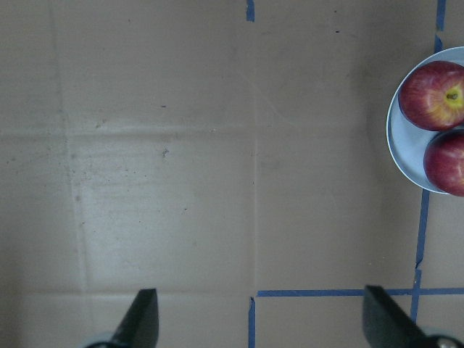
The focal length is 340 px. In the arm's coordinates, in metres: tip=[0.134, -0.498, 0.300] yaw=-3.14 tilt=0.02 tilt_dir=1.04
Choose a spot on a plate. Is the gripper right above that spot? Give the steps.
Plate: pixel (408, 141)
Spot straight below the gripper: (246, 190)
Gap right in the picture ≈ 0.212 m
Gap up in the picture ≈ 0.064 m
Picture right, in the arm's axes = (cos(yaw), sin(yaw)) = (cos(-3.14), sin(-3.14)) = (-1.000, -0.002)
Picture up, in the arm's axes = (-sin(yaw), cos(yaw)) = (0.002, -1.000)
Move = gap right × picture right + gap up × picture up = 0.212 × (-1.000, -0.002) + 0.064 × (0.002, -1.000) = (-0.212, -0.064) m
Goal = tip + move = (0.134, -0.498) + (-0.212, -0.064) = (-0.078, -0.562) m
Distance to move = √((-0.212)² + (-0.064)²) = 0.221 m
Lined up (within 0.02 m)? 0.221 ≥ 0.02, so no
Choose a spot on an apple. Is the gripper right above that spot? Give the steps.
Apple: pixel (431, 98)
Spot straight below the gripper: (246, 190)
Gap right in the picture ≈ 0.202 m
Gap up in the picture ≈ 0.112 m
Picture right, in the arm's axes = (cos(yaw), sin(yaw)) = (cos(-3.14), sin(-3.14)) = (-1.000, -0.002)
Picture up, in the arm's axes = (-sin(yaw), cos(yaw)) = (0.002, -1.000)
Move = gap right × picture right + gap up × picture up = 0.202 × (-1.000, -0.002) + 0.112 × (0.002, -1.000) = (-0.202, -0.112) m
Goal = tip + move = (0.134, -0.498) + (-0.202, -0.112) = (-0.068, -0.610) m
Distance to move = √((-0.202)² + (-0.112)²) = 0.231 m
Lined up (within 0.02 m)? 0.231 ≥ 0.02, so no
